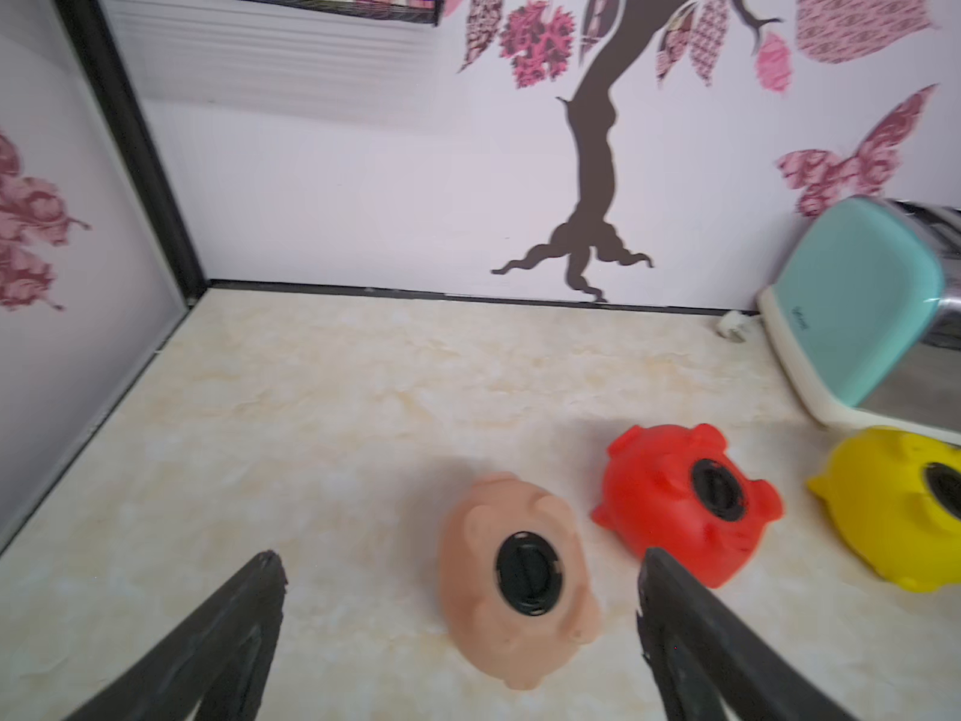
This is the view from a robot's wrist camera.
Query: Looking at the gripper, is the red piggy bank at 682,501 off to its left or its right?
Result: Hmm, right.
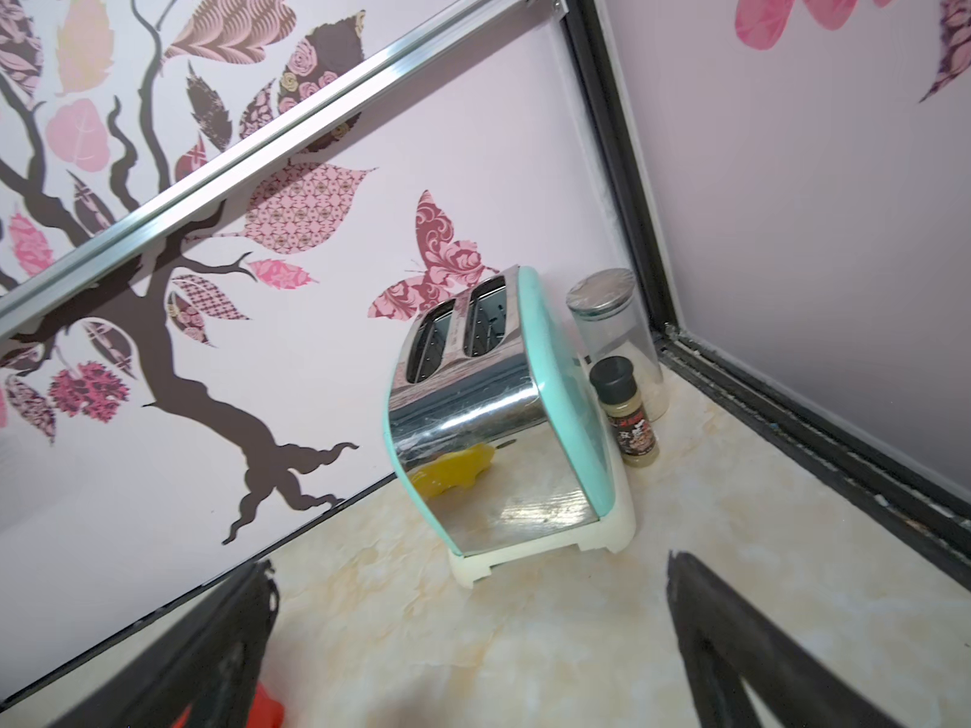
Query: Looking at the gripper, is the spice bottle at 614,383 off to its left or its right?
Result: Hmm, right.
